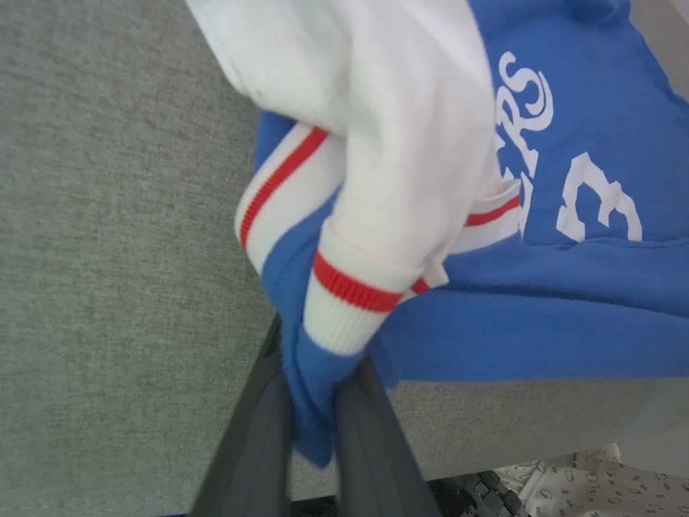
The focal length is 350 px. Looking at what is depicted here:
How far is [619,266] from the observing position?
0.199 meters

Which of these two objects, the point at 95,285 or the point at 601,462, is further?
the point at 601,462

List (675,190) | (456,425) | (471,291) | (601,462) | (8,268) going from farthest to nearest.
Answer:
(601,462) → (675,190) → (456,425) → (471,291) → (8,268)

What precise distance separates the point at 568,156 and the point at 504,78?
60mm

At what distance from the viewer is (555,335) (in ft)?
0.551

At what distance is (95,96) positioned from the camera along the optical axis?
9.4 centimetres

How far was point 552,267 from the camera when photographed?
16.8cm

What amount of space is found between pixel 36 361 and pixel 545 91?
9.37 inches

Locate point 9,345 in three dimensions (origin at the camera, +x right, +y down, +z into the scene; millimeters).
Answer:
(-89, 23, 87)

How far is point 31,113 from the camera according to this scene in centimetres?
8.8

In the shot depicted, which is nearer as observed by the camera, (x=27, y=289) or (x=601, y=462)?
(x=27, y=289)

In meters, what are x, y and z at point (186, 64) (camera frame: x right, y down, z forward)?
(-0.049, -0.060, 0.105)

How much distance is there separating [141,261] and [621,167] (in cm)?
26.8

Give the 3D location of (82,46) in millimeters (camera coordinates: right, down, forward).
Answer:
(-74, -60, 92)

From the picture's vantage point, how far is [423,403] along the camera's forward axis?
17.2 centimetres

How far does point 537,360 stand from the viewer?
0.539 feet

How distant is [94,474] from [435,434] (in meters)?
0.147

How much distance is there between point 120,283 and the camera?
100 millimetres

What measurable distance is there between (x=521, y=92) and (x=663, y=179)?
0.532 ft

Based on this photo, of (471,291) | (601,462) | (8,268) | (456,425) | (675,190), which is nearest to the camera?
(8,268)

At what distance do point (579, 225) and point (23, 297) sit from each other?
23.8 centimetres

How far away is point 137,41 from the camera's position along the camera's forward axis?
0.099 m

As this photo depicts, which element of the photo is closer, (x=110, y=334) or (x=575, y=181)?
(x=110, y=334)
